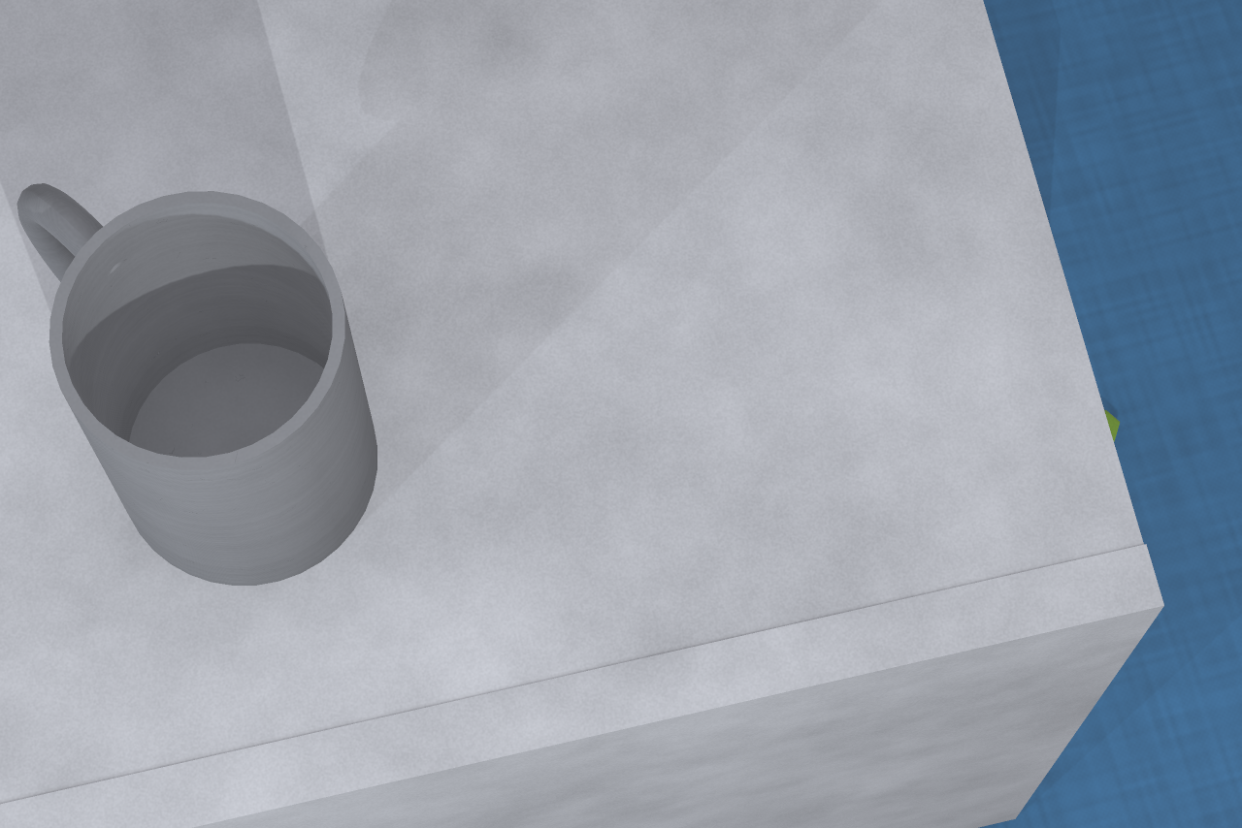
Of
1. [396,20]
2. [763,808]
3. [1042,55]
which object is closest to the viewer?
[396,20]

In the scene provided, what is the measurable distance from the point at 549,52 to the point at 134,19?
117 mm

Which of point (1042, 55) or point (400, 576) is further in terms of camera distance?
point (1042, 55)

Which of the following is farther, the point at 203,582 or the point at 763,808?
the point at 763,808

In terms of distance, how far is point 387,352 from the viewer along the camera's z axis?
32.73 inches

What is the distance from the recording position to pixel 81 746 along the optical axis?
79.8 centimetres

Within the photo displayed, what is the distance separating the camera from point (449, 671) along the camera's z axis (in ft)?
2.639

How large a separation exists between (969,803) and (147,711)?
1.152ft

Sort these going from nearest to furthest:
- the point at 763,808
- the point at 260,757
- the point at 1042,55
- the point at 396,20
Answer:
1. the point at 260,757
2. the point at 396,20
3. the point at 763,808
4. the point at 1042,55

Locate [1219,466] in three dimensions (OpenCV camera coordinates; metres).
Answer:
(0.223, 0.020, 1.148)

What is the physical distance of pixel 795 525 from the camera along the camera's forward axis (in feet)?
2.680

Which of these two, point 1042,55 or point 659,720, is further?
point 1042,55

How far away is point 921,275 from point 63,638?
25.0cm

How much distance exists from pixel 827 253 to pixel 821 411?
45mm

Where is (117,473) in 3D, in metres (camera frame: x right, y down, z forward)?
(-0.121, 0.014, 0.740)

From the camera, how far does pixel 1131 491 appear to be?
1145mm

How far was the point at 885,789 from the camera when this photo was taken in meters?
0.983

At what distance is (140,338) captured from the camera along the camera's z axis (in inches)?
31.11

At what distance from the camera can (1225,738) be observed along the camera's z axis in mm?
1117

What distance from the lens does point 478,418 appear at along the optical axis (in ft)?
2.709

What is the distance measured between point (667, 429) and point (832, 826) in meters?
0.250

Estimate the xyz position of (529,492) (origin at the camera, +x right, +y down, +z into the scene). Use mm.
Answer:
(-24, 21, 819)

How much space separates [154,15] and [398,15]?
68 millimetres
